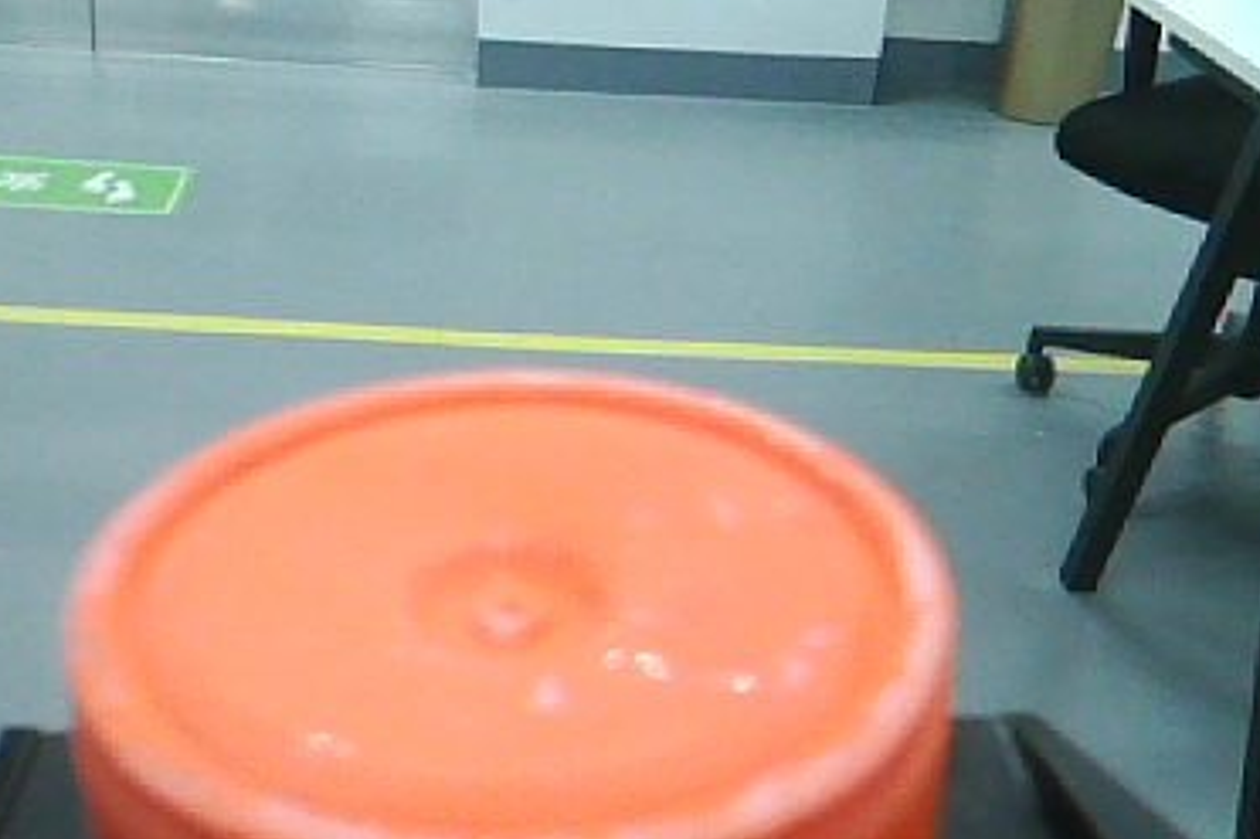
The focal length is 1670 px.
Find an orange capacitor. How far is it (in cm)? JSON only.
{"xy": [507, 674], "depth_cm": 7.6}
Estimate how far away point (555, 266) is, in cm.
291.1
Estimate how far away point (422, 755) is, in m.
0.070
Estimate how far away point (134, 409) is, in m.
2.336
